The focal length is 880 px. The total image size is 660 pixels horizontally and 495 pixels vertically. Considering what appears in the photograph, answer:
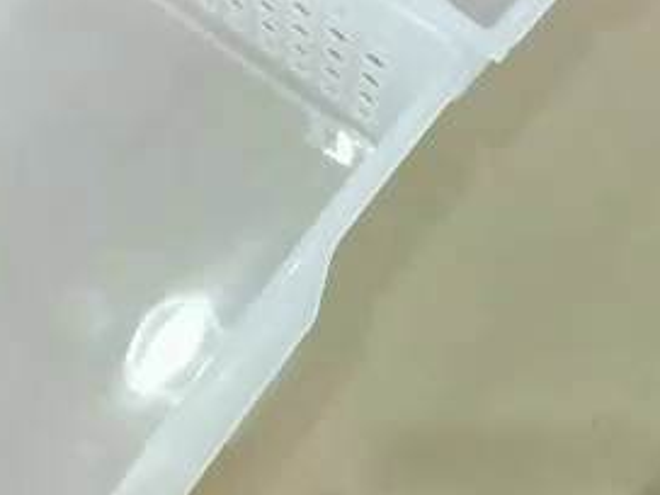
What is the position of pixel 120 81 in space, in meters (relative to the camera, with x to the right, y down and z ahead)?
(-0.068, -0.052, 0.273)

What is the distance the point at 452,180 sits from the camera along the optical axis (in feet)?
0.880

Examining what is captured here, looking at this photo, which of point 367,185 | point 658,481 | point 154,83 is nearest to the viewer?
point 367,185

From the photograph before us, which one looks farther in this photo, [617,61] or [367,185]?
[617,61]

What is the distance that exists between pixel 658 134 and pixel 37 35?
207 mm

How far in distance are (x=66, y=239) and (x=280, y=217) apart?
6.7 cm

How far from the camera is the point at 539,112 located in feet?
0.893

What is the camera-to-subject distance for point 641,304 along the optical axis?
26.1cm

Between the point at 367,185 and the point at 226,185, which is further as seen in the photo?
the point at 226,185

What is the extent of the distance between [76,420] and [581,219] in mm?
166

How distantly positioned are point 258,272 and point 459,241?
0.061 meters

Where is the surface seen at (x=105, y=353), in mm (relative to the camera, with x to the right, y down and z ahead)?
(-68, 31, 257)

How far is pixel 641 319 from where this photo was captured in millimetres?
260

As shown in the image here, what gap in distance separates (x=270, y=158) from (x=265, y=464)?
0.299ft

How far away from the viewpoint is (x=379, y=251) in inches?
10.41

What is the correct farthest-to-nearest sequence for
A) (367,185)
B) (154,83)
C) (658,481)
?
1. (154,83)
2. (658,481)
3. (367,185)

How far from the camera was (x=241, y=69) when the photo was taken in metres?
0.273

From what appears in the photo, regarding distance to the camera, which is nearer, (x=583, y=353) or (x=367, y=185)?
(x=367, y=185)

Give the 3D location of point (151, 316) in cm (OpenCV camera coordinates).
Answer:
(-5.3, 2.0, 25.9)

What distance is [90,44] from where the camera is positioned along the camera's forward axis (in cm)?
27.5

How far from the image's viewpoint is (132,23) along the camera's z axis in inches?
10.89

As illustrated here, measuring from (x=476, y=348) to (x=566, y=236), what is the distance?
0.045 meters

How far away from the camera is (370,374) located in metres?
0.258
